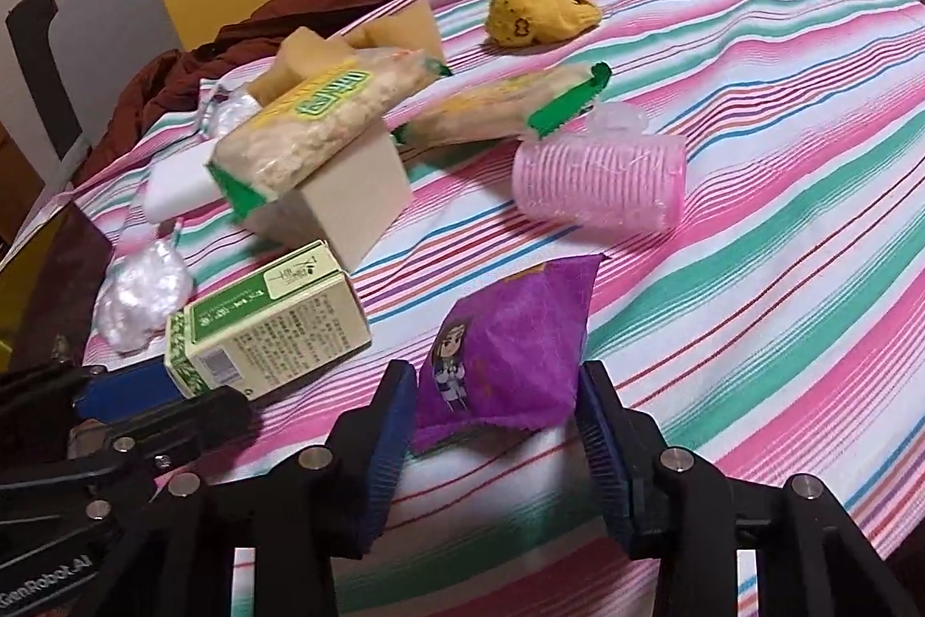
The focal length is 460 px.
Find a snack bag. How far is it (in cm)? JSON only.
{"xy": [305, 126], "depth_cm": 15.1}
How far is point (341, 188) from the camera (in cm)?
17.4
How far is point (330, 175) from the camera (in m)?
0.167
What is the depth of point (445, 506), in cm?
11.7
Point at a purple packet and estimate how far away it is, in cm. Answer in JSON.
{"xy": [501, 362], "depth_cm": 10.5}
